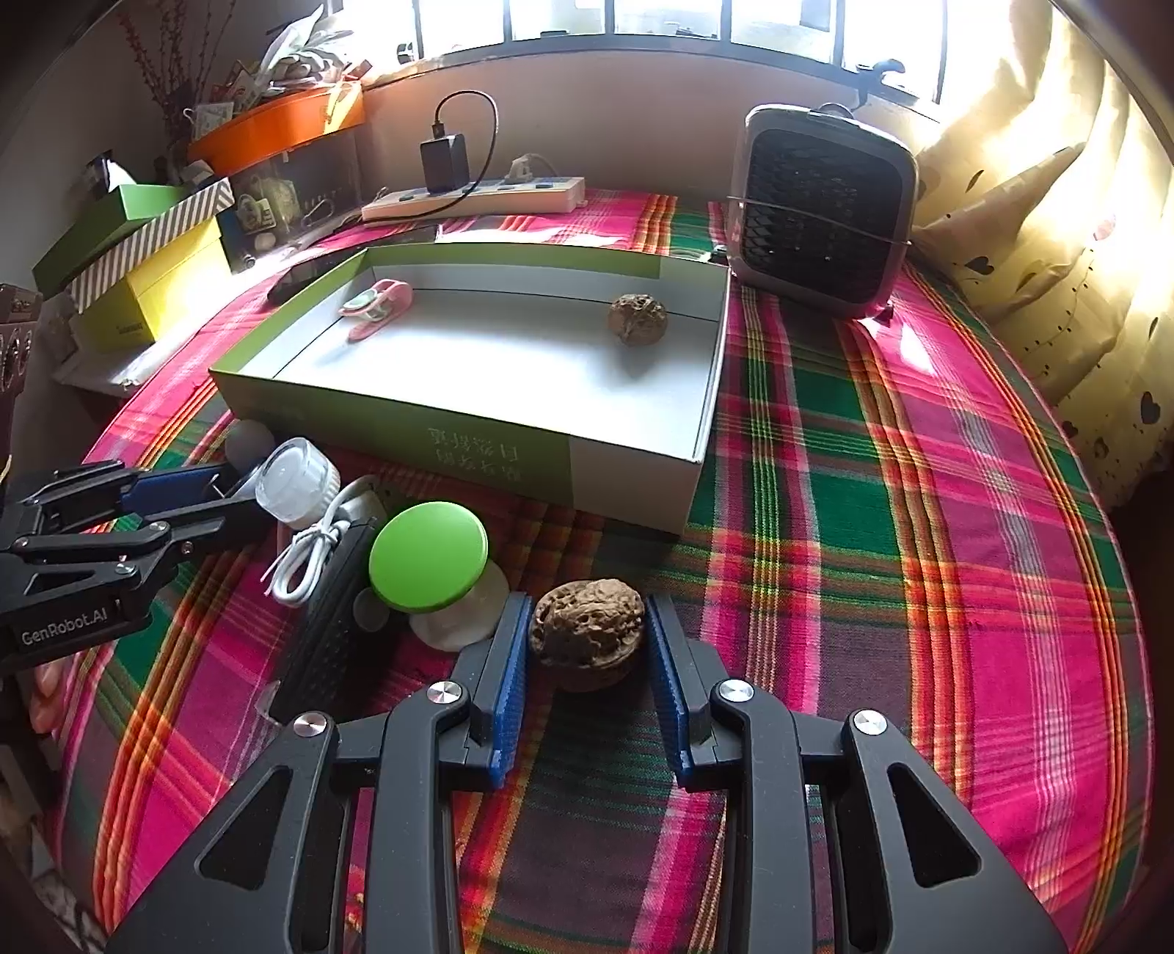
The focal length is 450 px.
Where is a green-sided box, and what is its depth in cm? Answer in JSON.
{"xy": [503, 382], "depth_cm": 19.8}
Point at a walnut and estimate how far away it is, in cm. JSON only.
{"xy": [637, 319], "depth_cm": 19.6}
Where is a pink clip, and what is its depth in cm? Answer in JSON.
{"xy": [376, 306], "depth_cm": 22.9}
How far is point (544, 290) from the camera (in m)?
0.244
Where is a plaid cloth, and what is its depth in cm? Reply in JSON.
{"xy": [899, 541], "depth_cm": 14.0}
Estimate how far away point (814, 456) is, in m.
0.168
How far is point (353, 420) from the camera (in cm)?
15.5
